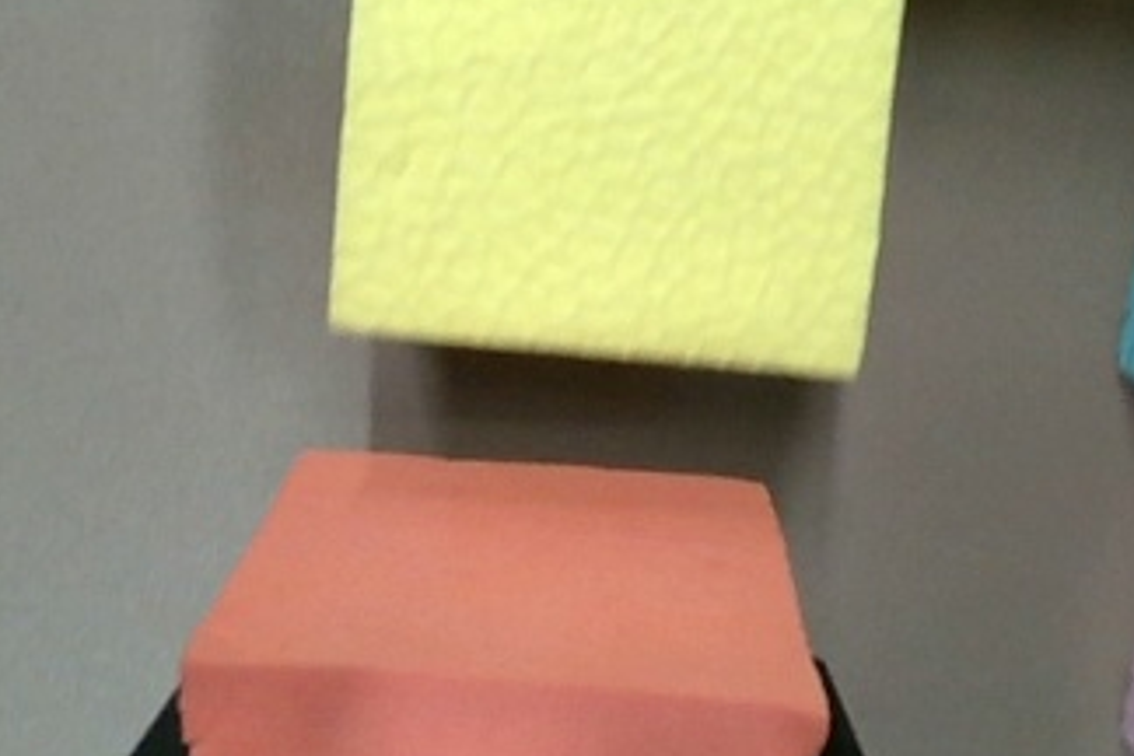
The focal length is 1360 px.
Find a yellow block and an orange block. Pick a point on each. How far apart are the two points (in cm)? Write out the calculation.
Yellow block: pixel (624, 57), depth ≈ 14.5 cm
Orange block: pixel (505, 722), depth ≈ 12.2 cm
Offset across the image ≈ 6.4 cm
Depth offset = 14.5 - 12.2 = 2.3 cm
Distance = sqrt(offset across the image^2 + depth offset^2) = sqrt(6.4^2 + 2.3^2) = 6.8 cm
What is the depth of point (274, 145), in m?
0.208
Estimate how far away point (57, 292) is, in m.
0.209
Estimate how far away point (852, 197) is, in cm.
14.8
